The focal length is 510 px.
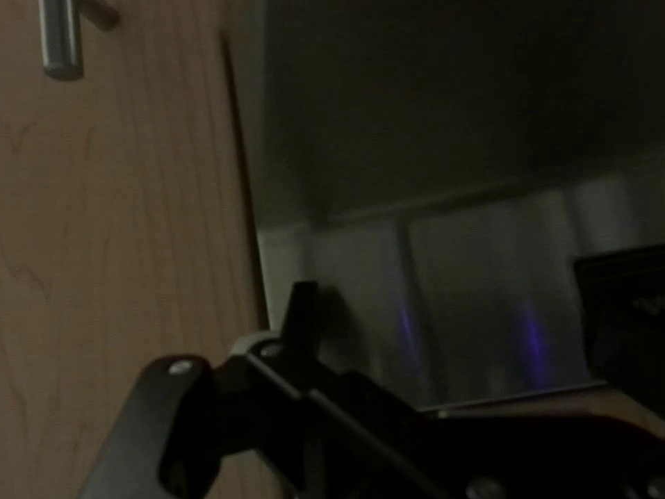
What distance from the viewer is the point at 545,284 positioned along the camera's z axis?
152mm

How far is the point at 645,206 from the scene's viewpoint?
148mm

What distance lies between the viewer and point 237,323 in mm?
176

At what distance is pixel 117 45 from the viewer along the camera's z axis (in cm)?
20.9

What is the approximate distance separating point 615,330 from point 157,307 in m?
0.149

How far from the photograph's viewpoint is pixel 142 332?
184 mm

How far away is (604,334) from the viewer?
147 mm

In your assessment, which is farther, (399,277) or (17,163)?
(17,163)

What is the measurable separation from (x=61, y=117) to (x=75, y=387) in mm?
104

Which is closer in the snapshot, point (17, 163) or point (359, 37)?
point (359, 37)

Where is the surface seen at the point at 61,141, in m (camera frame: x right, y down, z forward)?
(-0.105, -0.042, 0.206)

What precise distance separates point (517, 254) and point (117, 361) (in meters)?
0.141

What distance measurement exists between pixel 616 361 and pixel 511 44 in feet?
0.307

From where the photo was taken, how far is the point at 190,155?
0.192 m

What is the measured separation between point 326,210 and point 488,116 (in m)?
0.059

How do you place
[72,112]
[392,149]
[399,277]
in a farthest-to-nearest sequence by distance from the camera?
[72,112] > [399,277] > [392,149]

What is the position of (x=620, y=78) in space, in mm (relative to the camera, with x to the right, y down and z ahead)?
(72, -43, 123)

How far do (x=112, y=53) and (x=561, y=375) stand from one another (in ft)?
0.662

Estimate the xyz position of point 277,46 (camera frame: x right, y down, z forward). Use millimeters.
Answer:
(-11, -43, 109)

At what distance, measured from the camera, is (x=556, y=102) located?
5.08 inches

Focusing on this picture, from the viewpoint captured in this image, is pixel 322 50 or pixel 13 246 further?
pixel 13 246

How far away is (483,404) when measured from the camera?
0.152m

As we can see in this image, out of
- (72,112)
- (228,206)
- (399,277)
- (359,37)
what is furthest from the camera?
(72,112)
